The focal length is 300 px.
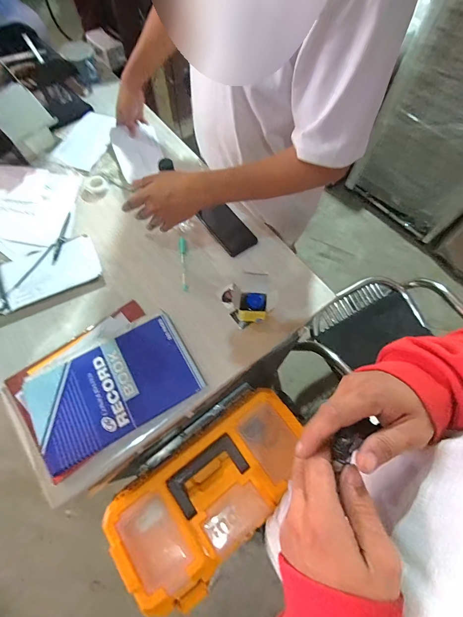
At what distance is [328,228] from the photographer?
1753 mm

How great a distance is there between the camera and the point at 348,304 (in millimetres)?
1162

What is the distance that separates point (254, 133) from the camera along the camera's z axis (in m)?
0.546

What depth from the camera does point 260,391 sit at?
26.37 inches

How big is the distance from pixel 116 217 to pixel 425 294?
1.532m

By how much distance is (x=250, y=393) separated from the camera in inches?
27.09

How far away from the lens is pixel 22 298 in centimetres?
62.6

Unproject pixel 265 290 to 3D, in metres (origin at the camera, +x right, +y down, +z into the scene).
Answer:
(0.073, -0.039, 0.648)

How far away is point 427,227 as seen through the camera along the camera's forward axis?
1.633m

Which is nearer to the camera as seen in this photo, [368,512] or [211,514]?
[368,512]

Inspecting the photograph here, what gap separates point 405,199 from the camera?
5.361ft

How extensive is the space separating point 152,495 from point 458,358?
57.4cm

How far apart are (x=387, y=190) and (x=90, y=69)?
1512mm

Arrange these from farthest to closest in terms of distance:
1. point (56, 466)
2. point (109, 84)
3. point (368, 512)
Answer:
point (109, 84) > point (56, 466) > point (368, 512)

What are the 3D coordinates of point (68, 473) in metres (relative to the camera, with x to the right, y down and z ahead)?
(-0.267, 0.270, 0.492)

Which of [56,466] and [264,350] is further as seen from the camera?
[264,350]

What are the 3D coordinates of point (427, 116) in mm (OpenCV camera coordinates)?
(852, -837, 1303)

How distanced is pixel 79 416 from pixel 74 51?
3.413 ft

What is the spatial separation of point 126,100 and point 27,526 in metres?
1.460

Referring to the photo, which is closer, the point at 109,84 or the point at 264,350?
the point at 264,350

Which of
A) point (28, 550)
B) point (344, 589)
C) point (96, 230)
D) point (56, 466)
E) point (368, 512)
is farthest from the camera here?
point (28, 550)

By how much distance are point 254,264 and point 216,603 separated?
1.174 metres

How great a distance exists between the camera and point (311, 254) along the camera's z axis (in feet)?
5.626
